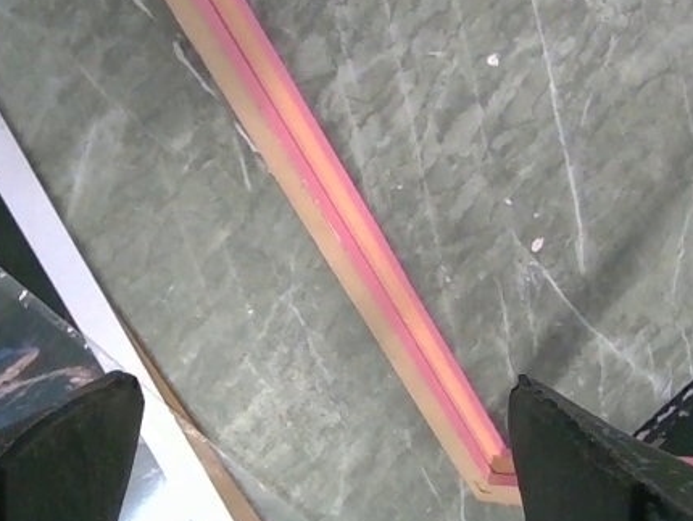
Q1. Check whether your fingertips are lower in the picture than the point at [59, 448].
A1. No.

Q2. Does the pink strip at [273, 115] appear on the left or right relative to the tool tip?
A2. Going by the photo, left.

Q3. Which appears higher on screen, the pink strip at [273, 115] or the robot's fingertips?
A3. In the 2D image, the pink strip at [273, 115] appears higher than the robot's fingertips.

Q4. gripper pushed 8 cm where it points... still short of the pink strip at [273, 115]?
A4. Yes

